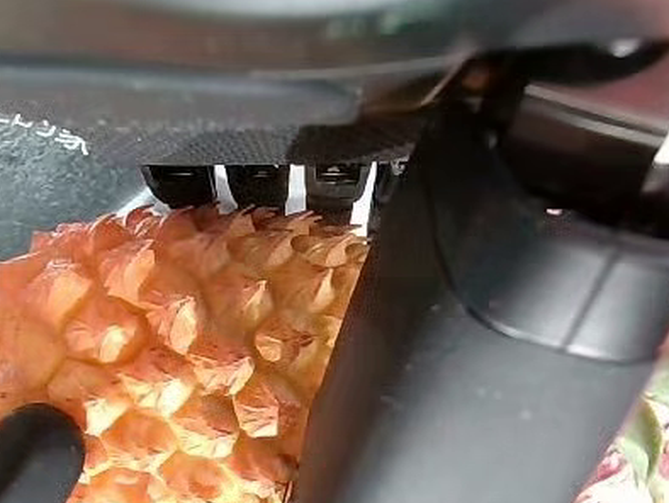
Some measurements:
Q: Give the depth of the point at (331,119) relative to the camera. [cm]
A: Approximately 6.8 cm
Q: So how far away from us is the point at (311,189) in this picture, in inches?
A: Approximately 5.1 in
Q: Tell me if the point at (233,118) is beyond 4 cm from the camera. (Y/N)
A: Y
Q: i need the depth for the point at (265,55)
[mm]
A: Approximately 54 mm
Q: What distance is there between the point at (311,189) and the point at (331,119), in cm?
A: Approximately 6.3 cm
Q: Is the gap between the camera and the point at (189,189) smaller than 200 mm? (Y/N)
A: Y
